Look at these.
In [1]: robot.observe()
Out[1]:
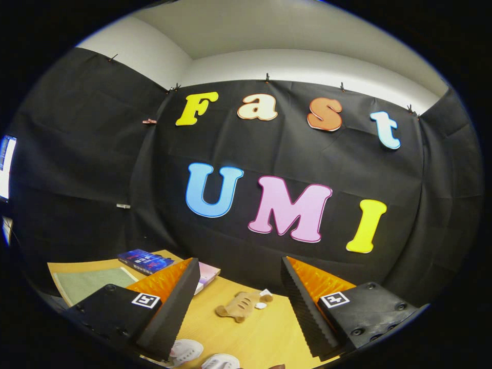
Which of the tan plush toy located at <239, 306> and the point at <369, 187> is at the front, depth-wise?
Should be the tan plush toy located at <239, 306>.
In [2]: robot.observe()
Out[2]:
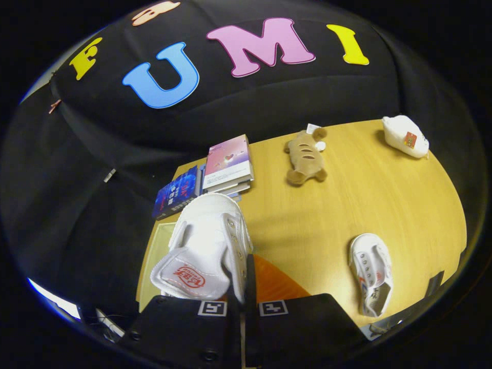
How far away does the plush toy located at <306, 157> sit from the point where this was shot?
Approximately 466 millimetres.
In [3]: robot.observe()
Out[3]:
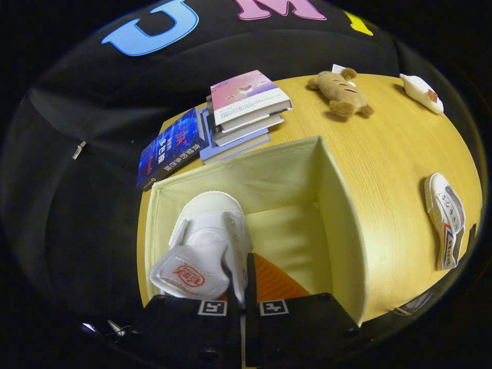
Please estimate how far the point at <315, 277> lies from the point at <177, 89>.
755 millimetres or so.
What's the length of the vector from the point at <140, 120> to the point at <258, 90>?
Around 573 millimetres, point to point.
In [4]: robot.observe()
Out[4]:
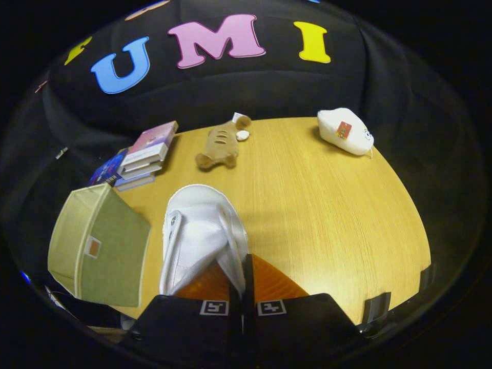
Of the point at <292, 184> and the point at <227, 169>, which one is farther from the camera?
The point at <227, 169> is the more distant one.
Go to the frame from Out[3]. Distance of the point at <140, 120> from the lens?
Around 589 millimetres.
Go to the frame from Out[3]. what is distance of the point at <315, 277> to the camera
The point at <315, 277> sits about 215 millimetres away.
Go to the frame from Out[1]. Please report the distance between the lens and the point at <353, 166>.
It's roughly 697 millimetres from the lens.
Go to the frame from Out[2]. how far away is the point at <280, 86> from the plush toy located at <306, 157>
My estimate is 359 millimetres.
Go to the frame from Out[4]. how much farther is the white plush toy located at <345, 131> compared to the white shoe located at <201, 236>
Just about 224 millimetres.
